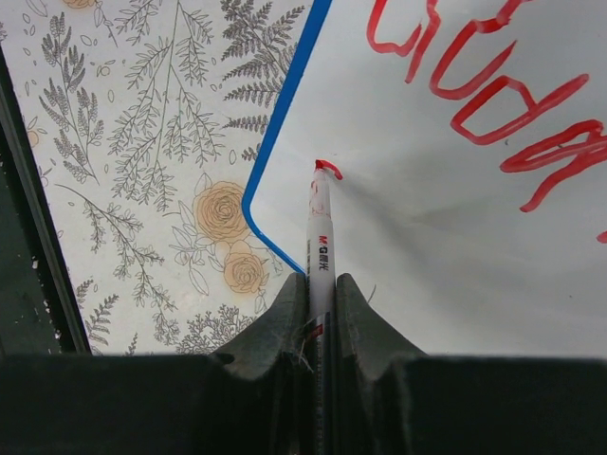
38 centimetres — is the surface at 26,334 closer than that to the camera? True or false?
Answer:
true
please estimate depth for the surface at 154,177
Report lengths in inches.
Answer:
Roughly 10.8 inches.
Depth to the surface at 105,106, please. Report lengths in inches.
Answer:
It's about 10.8 inches away.
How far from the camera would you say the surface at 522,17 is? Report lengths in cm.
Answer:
Roughly 10.5 centimetres from the viewpoint.
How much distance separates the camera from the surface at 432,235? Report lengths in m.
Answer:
It's roughly 0.167 metres from the lens.
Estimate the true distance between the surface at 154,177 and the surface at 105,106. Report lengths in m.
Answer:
Close to 0.057 metres.
